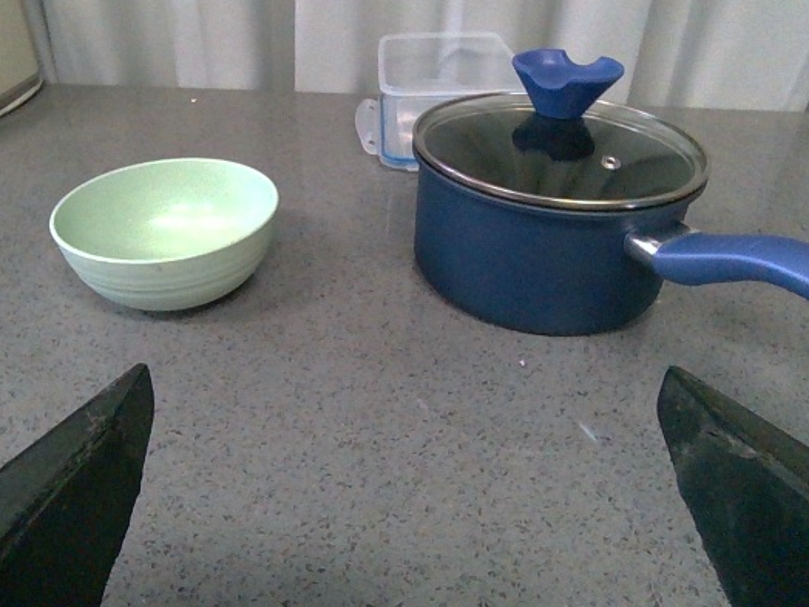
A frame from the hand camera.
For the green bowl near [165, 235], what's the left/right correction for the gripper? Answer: Maybe 132 mm left.
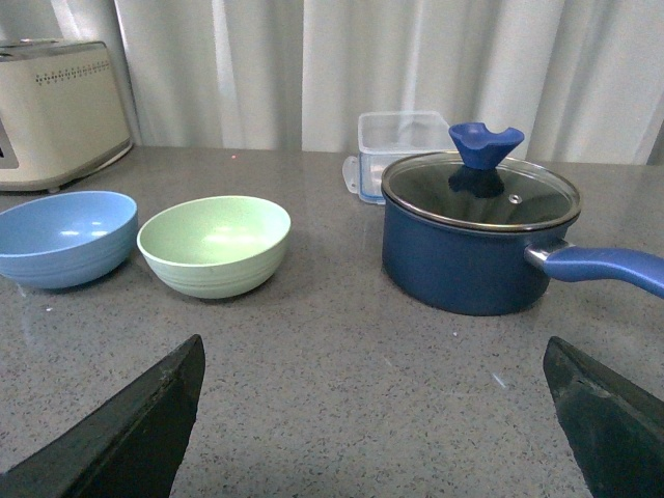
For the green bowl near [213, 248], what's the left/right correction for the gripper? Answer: Maybe 131 mm left.
